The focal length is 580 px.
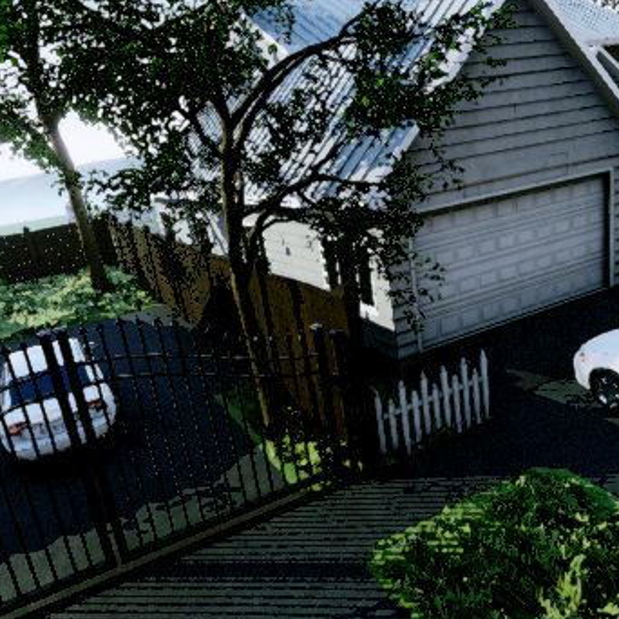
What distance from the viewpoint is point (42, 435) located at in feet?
29.2

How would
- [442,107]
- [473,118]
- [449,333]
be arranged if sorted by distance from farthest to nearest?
[449,333] → [473,118] → [442,107]

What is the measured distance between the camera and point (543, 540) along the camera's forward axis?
6208mm

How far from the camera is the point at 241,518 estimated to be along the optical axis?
7395 mm

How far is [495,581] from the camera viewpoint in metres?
5.72

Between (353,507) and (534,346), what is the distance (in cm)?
505

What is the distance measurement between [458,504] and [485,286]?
5.11m

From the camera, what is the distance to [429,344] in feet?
34.8

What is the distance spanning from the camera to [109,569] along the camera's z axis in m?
6.66

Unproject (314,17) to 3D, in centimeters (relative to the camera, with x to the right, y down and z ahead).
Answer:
(17, -967, 1933)

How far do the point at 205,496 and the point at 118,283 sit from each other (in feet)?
54.7

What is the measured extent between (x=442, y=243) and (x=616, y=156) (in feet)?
14.8

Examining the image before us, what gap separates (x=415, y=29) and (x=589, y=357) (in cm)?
680

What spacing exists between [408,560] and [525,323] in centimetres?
617

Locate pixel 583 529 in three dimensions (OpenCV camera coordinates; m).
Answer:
(3.05, 2.44, 6.34)

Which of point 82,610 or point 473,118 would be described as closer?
point 82,610

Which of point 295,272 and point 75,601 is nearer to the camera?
point 75,601

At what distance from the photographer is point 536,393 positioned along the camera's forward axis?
9442 mm

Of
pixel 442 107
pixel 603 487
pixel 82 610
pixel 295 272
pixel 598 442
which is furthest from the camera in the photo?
pixel 295 272

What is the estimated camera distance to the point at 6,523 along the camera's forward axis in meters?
7.94

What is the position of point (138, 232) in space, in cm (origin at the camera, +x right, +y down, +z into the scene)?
(-586, -264, 2005)

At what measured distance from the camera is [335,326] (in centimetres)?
781

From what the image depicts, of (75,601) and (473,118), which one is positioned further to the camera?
(473,118)
